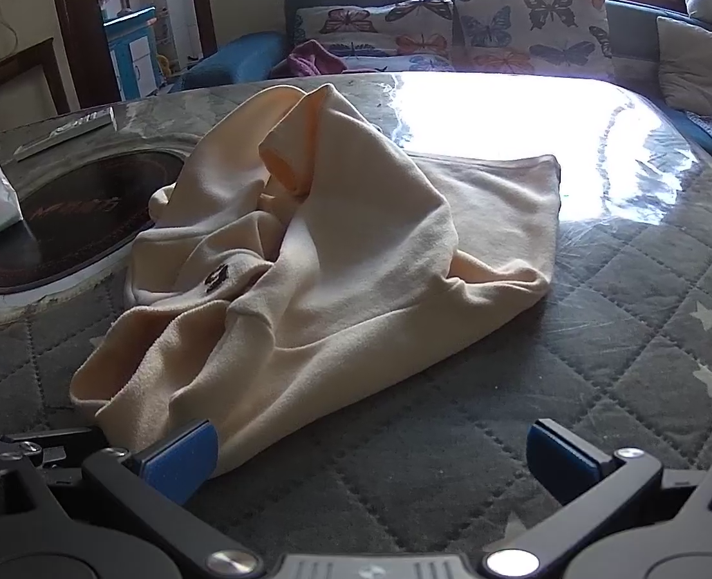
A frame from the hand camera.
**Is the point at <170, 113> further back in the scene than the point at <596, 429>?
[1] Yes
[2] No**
1

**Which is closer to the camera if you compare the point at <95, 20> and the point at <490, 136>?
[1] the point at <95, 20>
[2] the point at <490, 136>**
2

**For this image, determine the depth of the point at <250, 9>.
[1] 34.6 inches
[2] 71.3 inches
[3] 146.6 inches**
2

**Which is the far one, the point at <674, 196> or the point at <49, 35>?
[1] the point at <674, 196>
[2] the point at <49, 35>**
2

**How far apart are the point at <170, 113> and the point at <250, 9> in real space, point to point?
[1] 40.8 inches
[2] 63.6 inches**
2

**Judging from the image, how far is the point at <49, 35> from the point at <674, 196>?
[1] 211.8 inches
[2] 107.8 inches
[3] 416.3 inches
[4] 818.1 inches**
2

